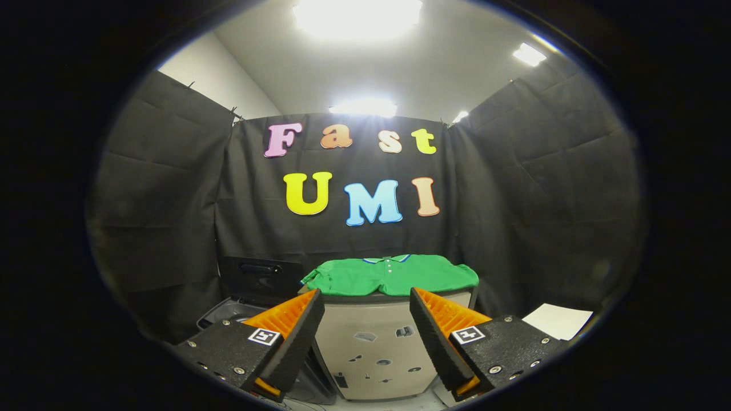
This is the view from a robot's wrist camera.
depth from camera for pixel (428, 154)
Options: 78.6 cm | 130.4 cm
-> 130.4 cm
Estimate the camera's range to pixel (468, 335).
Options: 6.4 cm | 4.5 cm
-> 6.4 cm
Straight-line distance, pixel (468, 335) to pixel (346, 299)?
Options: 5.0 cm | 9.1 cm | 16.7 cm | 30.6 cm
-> 30.6 cm
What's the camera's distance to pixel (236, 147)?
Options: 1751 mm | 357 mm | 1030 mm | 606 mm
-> 1030 mm
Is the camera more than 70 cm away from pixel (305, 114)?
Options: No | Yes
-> Yes
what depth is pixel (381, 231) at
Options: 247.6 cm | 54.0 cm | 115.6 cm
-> 115.6 cm
